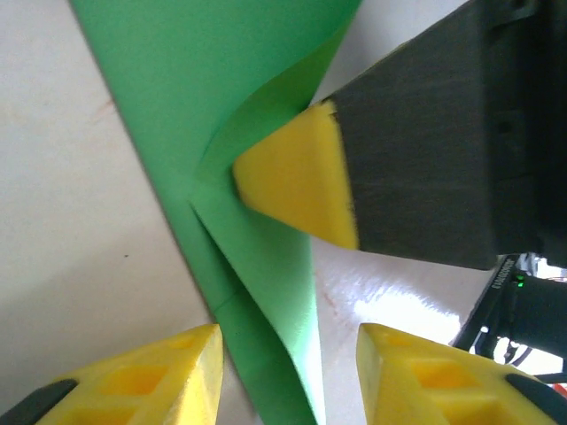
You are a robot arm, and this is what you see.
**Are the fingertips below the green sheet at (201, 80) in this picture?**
yes

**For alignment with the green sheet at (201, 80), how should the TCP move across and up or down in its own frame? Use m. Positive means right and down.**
[-0.025, -0.063]

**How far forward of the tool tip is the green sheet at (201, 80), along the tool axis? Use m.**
0.036

